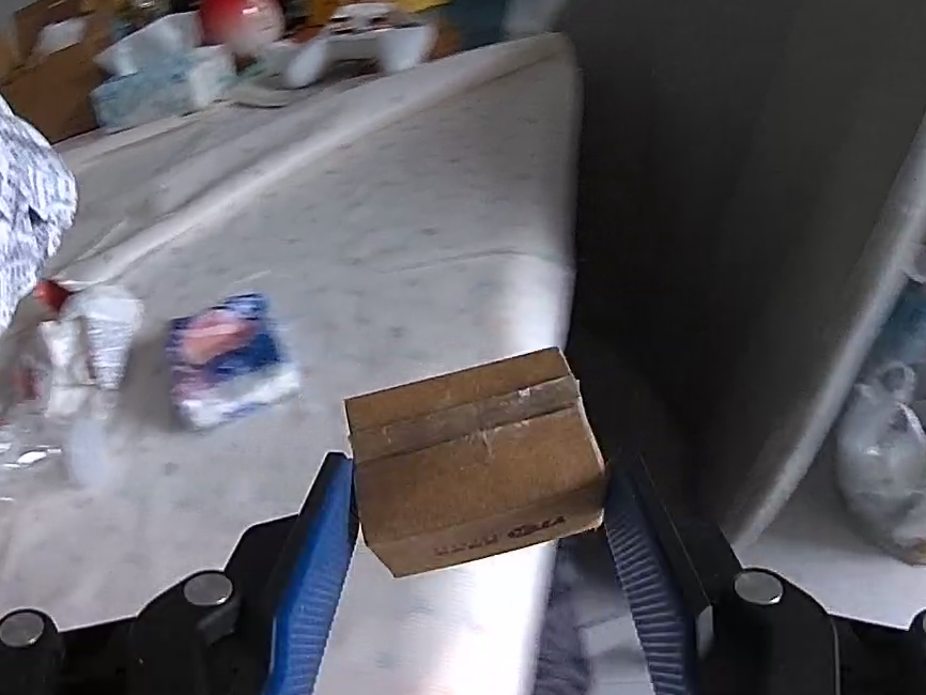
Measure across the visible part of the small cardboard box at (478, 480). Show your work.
True size ≈ 3.6 cm
Edge pixels: (451, 373), (497, 555)
Size in the image = √((497 − 451)² + (555 − 373)²) = 188 px
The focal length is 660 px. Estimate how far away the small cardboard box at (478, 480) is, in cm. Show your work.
Depth = focal length × true size / size in the image = 660 × 3.6 / 188 = 12.6 cm
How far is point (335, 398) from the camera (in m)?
0.284
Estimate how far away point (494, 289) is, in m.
0.329
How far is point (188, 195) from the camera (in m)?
0.455
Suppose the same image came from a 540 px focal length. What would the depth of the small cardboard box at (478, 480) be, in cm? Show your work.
Depth = focal length × true size / size in the image = 540 × 3.6 / 188 = 10.3 cm
